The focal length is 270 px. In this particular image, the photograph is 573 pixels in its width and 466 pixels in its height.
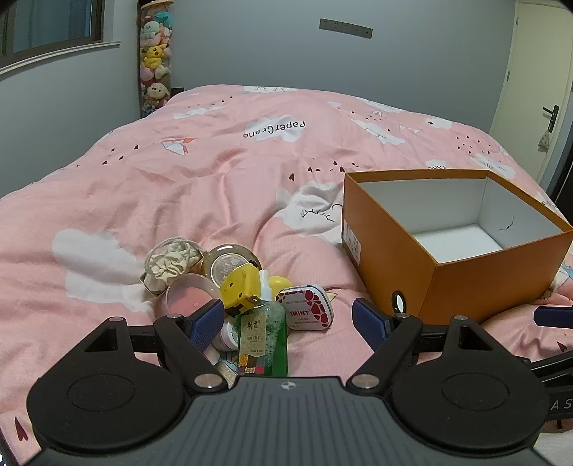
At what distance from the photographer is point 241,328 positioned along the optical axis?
26.1 cm

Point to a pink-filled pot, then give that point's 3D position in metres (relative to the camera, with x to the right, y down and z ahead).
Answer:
[190,299], at (-0.095, 0.059, 0.246)

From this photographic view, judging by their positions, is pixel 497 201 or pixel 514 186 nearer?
pixel 514 186

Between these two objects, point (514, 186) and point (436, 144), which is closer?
point (514, 186)

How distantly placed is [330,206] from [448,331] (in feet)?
1.30

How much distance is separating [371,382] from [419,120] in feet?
4.44

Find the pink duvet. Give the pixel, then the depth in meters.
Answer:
[222, 186], 0.439 meters

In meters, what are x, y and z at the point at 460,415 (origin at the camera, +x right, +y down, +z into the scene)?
(0.038, 0.039, 0.040)

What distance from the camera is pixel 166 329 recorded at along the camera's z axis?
0.285ft

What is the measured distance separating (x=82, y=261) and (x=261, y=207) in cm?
25.9

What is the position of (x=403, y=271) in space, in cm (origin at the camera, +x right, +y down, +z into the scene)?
(10.6, 2.9, 23.0)

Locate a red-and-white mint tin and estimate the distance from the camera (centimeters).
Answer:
(308, 311), 25.8 centimeters

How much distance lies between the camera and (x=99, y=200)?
27.1cm

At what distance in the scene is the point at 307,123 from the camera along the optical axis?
685mm

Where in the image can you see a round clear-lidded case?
[229, 264]

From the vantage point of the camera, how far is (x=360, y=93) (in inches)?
75.83

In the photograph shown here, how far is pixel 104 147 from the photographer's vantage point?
55.6 centimetres

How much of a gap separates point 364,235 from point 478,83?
8.604ft

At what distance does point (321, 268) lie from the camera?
332mm

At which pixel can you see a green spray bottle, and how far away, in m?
(267, 333), 0.239 m

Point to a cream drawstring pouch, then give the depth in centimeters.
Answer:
(172,264), 23.3 centimeters

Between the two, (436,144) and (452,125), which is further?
(452,125)

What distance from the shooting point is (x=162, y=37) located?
1416mm
